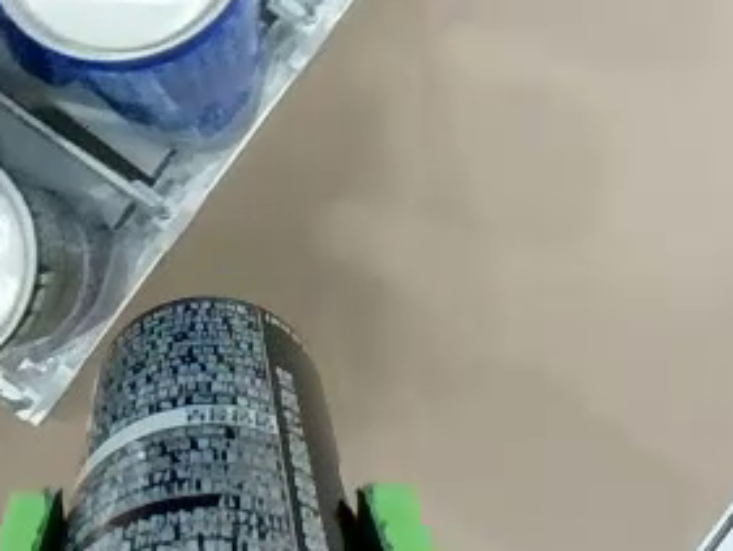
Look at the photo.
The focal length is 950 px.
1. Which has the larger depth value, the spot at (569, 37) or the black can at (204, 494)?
the spot at (569, 37)
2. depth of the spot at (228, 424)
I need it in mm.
154 millimetres
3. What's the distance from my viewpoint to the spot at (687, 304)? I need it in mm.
329 millimetres
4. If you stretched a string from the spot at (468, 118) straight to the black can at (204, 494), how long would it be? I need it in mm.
213 millimetres
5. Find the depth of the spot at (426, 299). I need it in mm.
320 millimetres
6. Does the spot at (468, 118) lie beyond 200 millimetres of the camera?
yes
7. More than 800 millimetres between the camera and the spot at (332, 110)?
no
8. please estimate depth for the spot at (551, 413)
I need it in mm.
325 millimetres
